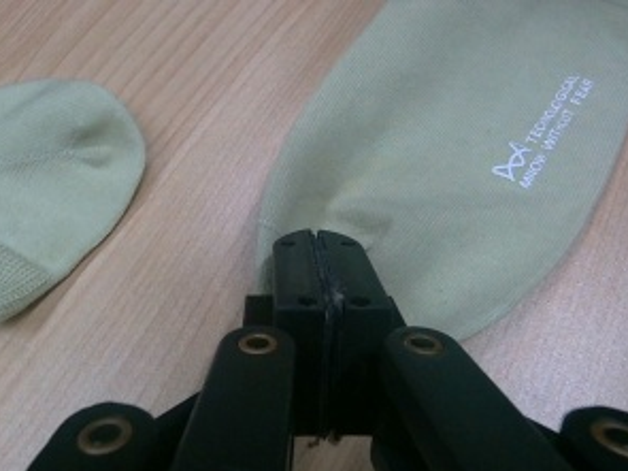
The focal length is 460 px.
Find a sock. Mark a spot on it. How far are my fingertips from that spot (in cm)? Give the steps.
Where the fingertips would meet: at (309, 286), depth ~ 11.4 cm
Sock: at (448, 160), depth ~ 11.1 cm
Ahead = object depth - fingertip depth = 11.1 - 11.4 = -0.3 cm
Right of the fingertips ~ 3.3 cm
Down from the fingertips ~ -3.0 cm
Distance = sqrt(ahead**2 + right**2 + down**2) = sqrt((-0.3)**2 + 3.3**2 + (-3.0)**2) = 4.5 cm
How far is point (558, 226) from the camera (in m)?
0.100
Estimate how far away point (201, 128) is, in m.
0.143
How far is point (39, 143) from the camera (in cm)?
13.4
